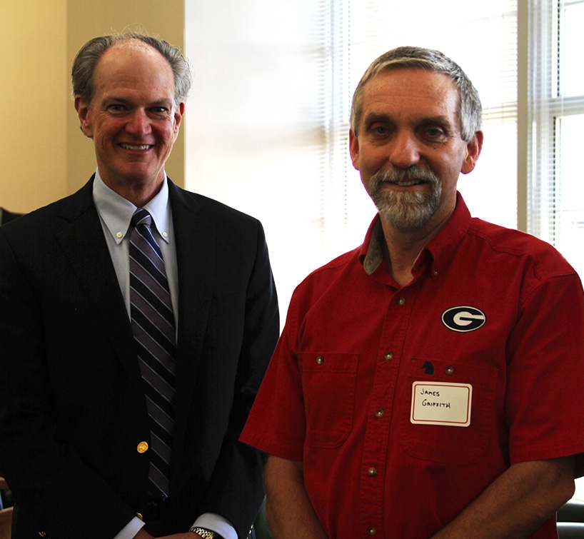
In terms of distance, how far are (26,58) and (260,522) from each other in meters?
2.95

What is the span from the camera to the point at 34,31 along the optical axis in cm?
391

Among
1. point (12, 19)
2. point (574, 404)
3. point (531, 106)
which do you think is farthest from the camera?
point (12, 19)

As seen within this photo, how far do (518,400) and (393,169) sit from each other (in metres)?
0.55

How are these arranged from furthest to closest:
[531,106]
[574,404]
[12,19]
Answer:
1. [12,19]
2. [531,106]
3. [574,404]

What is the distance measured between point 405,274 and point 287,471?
0.52 meters

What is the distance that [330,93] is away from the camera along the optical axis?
4195mm

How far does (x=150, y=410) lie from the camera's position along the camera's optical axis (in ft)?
5.49

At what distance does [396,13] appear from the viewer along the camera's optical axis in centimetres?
391

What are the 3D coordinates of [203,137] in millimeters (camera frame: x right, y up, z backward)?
(-461, 685, -3488)

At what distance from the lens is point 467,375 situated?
1307 mm

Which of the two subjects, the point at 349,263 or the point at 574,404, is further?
the point at 349,263

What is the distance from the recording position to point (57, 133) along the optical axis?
3.87 m

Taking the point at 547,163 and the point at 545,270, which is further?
the point at 547,163

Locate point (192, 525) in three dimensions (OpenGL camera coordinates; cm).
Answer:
(-25, -64, -168)

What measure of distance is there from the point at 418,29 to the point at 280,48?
0.80m

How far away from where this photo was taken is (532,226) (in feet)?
11.0

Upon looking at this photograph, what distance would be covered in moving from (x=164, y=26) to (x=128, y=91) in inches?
73.8

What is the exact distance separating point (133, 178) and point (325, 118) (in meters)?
2.62

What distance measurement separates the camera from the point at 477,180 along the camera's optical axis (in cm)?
359

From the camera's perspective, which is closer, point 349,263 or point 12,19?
point 349,263

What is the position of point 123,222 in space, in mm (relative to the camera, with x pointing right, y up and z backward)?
(-446, 125, -1783)

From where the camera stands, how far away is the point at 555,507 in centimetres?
124
